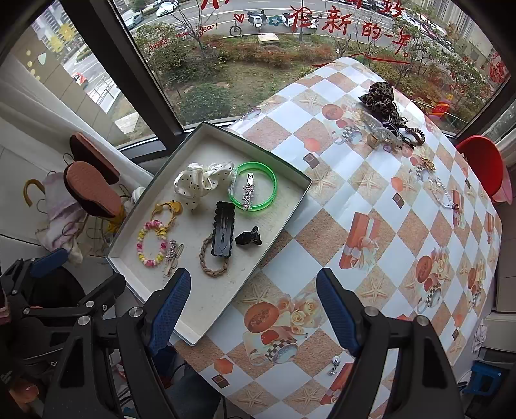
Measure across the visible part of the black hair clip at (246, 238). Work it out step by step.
Actual size ≈ 3.6 cm
Edge pixels: (235, 241), (259, 235)
Size in pixels = sqrt((259 - 235)^2 + (241 - 235)^2) = 25 px
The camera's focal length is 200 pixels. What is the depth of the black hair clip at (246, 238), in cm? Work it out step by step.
Distance = focal length * actual size / size in pixels = 200 * 3.6 / 25 = 28.8 cm
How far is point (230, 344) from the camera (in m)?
0.257
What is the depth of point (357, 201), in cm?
29.3
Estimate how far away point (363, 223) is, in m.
0.284
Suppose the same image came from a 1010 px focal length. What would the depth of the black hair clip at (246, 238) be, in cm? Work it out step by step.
Distance = focal length * actual size / size in pixels = 1010 * 3.6 / 25 = 145.4 cm
